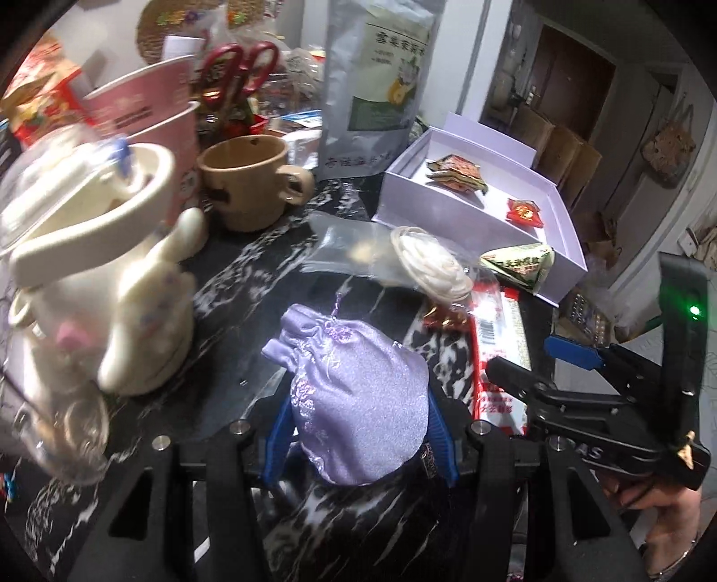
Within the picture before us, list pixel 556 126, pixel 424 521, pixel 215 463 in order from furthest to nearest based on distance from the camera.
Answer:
pixel 556 126 > pixel 424 521 > pixel 215 463

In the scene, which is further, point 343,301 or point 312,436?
point 343,301

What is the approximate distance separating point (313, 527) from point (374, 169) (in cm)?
37.8

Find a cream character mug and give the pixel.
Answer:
(103, 278)

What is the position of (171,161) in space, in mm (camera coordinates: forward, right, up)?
(96, -88, 67)

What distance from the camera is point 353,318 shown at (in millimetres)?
205

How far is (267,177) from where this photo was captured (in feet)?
0.666

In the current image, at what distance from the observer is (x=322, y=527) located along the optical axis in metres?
0.117

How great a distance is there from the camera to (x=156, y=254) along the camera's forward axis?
0.101 meters

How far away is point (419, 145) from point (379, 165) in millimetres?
61

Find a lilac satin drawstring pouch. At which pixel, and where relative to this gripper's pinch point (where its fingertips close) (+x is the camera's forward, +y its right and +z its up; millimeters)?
[354, 394], offset (-43, -1, 4)

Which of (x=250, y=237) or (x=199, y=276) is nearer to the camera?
(x=199, y=276)

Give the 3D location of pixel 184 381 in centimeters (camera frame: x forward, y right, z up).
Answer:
(15.7, -11.8, -5.4)

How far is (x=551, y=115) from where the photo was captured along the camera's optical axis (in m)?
1.995

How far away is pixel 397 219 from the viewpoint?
26.0 centimetres

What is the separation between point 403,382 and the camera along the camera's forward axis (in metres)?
0.094

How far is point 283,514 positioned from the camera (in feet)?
0.390

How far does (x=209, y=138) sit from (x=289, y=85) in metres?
0.222

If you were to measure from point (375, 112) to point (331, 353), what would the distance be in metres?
0.299
